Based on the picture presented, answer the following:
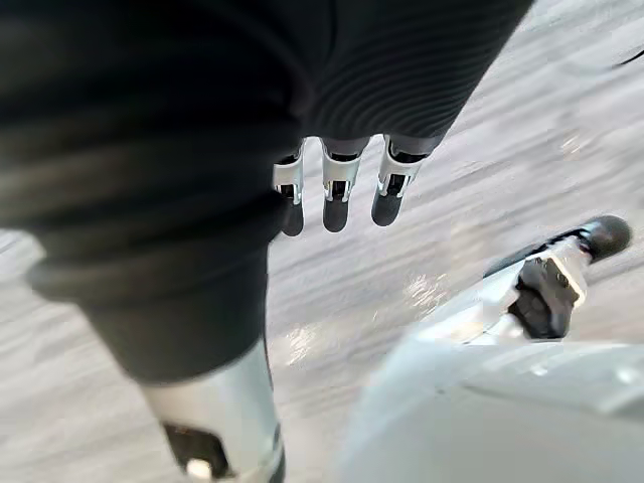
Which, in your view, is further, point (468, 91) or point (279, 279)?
point (279, 279)

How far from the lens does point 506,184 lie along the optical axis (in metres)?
0.53

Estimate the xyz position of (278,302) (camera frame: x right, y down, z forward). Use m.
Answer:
(-0.070, 0.093, 0.594)

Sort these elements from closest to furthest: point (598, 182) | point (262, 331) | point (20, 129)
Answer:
point (20, 129) → point (262, 331) → point (598, 182)

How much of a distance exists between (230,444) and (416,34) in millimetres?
91

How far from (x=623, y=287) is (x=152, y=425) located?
2.876ft

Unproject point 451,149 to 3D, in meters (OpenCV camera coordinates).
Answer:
(0.256, -0.197, 0.567)

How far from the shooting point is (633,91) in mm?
501

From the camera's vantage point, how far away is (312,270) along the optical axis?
0.59 metres

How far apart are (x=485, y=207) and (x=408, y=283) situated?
0.19 meters

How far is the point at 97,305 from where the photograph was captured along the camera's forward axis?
0.173ft

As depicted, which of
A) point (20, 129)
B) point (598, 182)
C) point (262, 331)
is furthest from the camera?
point (598, 182)

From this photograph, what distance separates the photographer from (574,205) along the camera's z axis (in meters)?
0.49

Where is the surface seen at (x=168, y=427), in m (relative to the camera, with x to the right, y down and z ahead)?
(-0.031, 0.036, 0.064)

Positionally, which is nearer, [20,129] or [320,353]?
[20,129]

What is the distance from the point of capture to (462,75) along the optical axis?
0.07 metres

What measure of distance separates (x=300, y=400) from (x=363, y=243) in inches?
12.04

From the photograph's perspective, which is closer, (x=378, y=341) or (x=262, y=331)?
(x=262, y=331)

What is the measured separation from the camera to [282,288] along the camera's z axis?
599 mm

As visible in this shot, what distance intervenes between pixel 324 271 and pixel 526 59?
547 mm

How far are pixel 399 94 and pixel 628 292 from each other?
59.1 centimetres

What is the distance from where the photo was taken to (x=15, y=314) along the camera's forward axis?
33.75 inches

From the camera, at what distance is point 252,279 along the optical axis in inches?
2.45
